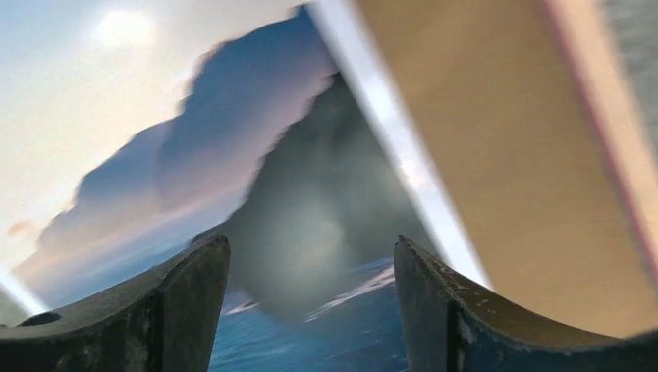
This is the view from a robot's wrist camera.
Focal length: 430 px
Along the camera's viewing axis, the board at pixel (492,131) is 23 centimeters out.
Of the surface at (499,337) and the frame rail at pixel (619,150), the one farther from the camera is the frame rail at pixel (619,150).
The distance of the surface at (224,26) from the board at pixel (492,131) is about 15 centimeters.
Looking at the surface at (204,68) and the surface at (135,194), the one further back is the surface at (135,194).
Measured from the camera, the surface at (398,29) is 21 centimeters away.
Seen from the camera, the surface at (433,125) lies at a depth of 23 centimeters.
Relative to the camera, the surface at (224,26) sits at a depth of 21 centimeters.
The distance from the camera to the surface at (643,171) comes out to 23 centimeters.
